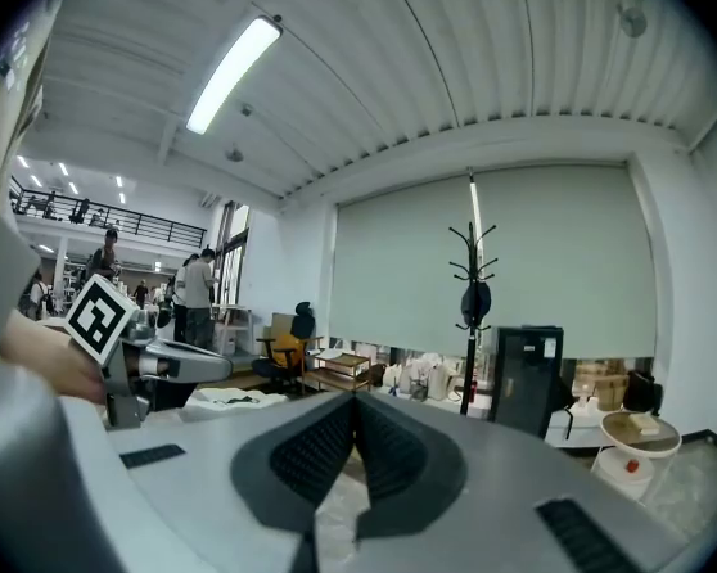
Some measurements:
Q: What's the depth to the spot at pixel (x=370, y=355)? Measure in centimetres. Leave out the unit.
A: 252
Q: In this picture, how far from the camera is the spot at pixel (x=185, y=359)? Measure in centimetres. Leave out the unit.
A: 15
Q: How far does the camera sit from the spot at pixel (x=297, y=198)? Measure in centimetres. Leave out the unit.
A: 279
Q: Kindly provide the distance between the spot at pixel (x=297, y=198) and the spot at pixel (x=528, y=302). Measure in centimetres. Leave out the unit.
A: 314
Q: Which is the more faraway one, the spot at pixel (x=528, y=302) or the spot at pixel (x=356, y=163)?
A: spot at pixel (x=356, y=163)
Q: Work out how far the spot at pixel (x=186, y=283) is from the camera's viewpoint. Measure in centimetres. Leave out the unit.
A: 226
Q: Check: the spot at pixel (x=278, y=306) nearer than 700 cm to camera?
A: yes
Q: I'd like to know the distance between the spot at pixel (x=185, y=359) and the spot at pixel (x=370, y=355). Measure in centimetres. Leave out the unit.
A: 254
